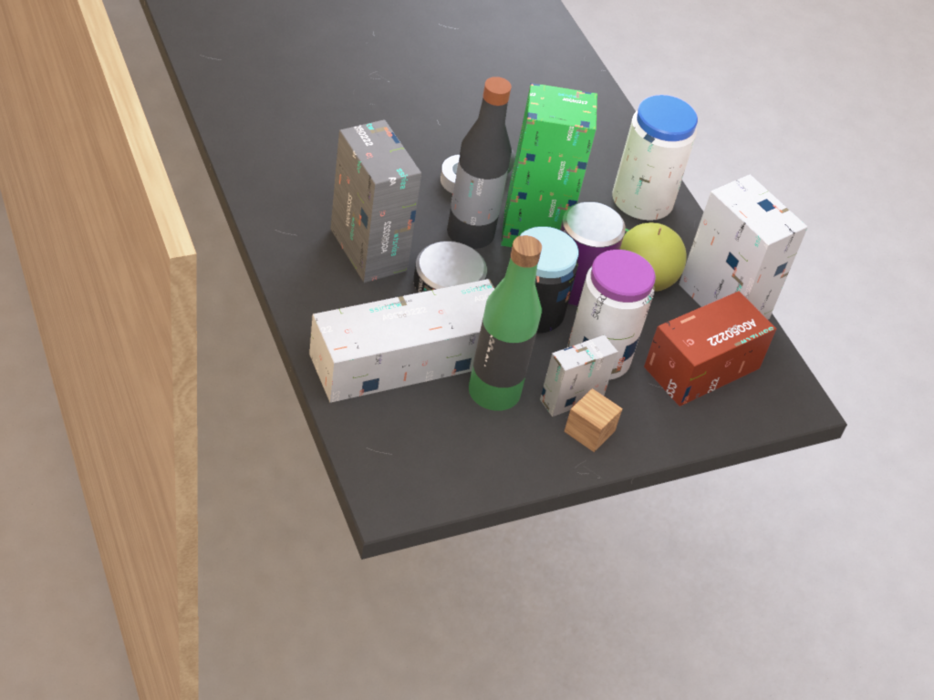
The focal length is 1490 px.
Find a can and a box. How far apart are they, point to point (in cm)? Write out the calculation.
Can: pixel (448, 266), depth ≈ 176.1 cm
Box: pixel (549, 159), depth ≈ 173.6 cm
Difference across the image ≈ 17.1 cm
Depth difference = 176.1 - 173.6 = 2.5 cm
Total distance = √(difference across the image² + depth difference²) = √(17.1² + 2.5²) = 17.3 cm
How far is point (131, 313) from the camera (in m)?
1.362
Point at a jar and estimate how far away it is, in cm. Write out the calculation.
Location: (655, 157)
Edges: (635, 218), (673, 97)
Apparent span = √((673 - 635)² + (218 - 97)²) = 127 px
True span ≈ 16.0 cm
Depth = focal length × true span / apparent span = 1490 × 16.0 / 127 = 187.7 cm
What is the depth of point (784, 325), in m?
2.733
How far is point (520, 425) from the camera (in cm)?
166.1
